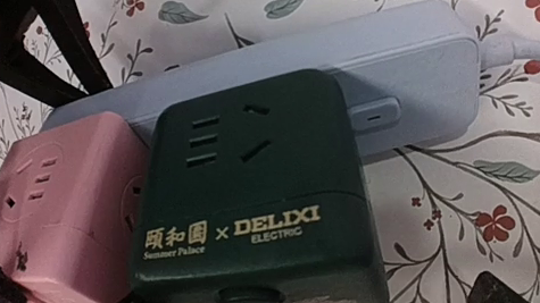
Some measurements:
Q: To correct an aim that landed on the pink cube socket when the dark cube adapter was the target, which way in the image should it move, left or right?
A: Right.
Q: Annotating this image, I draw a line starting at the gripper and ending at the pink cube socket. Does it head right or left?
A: Left.
